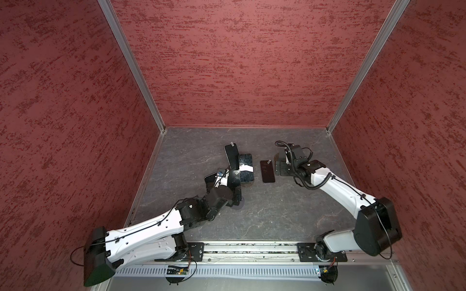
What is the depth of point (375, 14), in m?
0.754
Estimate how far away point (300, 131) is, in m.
1.225
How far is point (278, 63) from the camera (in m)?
0.901
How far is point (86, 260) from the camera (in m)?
0.444
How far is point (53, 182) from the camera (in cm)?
53.3
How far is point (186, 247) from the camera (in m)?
0.663
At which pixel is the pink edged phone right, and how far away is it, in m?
(267, 168), 1.022 m
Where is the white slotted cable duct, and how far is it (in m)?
(312, 270), 0.721 m
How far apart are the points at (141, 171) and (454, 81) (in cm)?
138.3
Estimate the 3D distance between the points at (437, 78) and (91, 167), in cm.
127.8
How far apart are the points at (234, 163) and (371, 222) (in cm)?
66.5
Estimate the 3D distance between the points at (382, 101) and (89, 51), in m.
1.255
